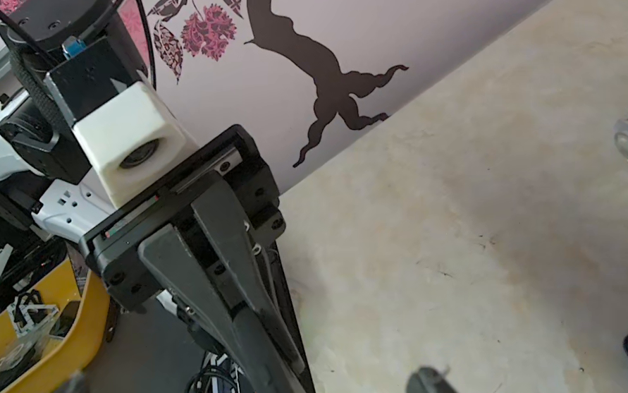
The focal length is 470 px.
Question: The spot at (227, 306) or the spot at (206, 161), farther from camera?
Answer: The spot at (206, 161)

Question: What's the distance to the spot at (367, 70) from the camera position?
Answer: 80.7 cm

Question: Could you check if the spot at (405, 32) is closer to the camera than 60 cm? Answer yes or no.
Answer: No

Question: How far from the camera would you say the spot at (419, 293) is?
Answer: 55.8 cm

